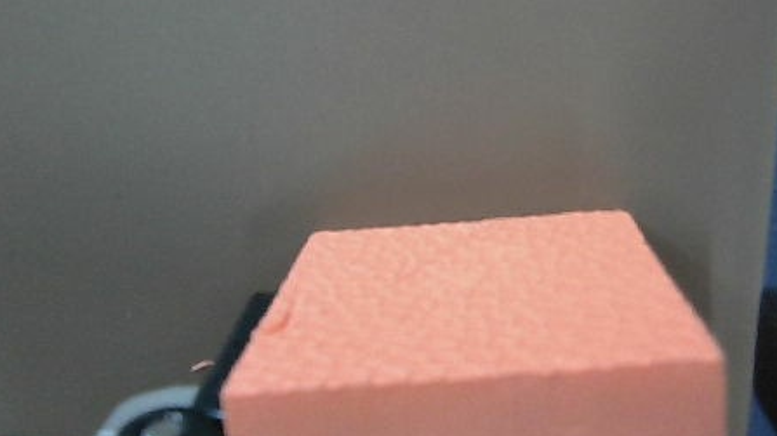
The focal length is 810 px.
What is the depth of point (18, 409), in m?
0.159
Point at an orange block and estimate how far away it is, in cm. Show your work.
Location: (498, 379)
Endpoints: (232, 376), (723, 376)
Span in the image = 723 - 232 = 491 px
Real span ≈ 5.8 cm
Depth = focal length × real span / span in the image = 810 × 5.8 / 491 = 9.6 cm
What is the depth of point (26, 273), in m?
0.154
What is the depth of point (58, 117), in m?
0.148
